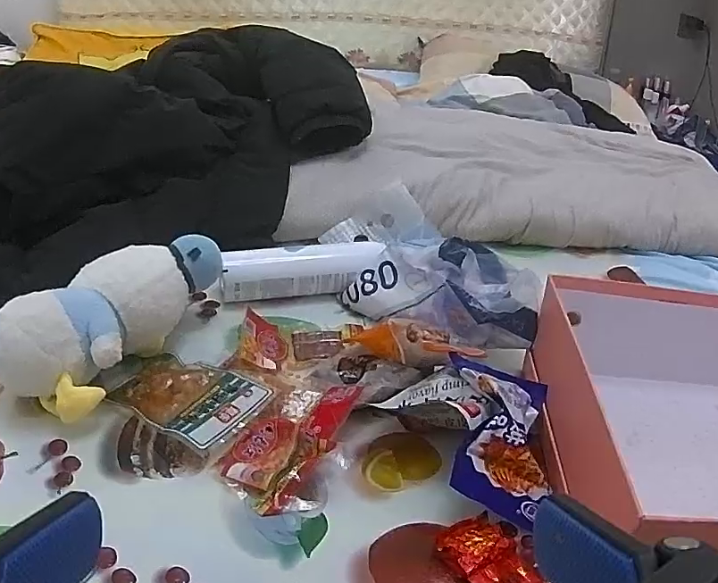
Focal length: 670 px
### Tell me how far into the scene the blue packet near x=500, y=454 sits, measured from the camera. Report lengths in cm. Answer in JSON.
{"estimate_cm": 51.8}

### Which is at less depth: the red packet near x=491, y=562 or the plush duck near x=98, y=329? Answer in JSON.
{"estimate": "red packet"}

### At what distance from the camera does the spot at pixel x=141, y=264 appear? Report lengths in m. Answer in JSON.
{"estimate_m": 0.629}

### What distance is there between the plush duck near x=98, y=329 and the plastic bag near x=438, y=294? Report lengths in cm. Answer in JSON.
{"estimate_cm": 33.8}

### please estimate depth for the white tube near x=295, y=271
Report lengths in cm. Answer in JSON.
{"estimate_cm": 76.6}

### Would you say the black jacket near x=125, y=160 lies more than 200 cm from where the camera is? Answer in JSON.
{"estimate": false}

